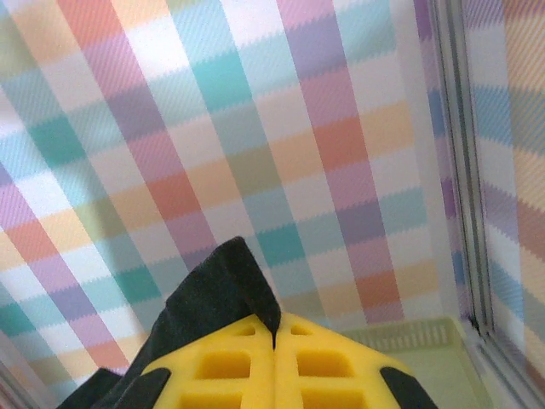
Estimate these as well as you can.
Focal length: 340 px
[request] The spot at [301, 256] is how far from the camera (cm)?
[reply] 73.2
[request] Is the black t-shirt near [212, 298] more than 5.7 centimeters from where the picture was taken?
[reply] Yes
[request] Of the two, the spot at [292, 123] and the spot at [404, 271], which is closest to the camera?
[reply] spot at [292, 123]
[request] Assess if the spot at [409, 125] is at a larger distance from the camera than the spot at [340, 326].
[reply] No
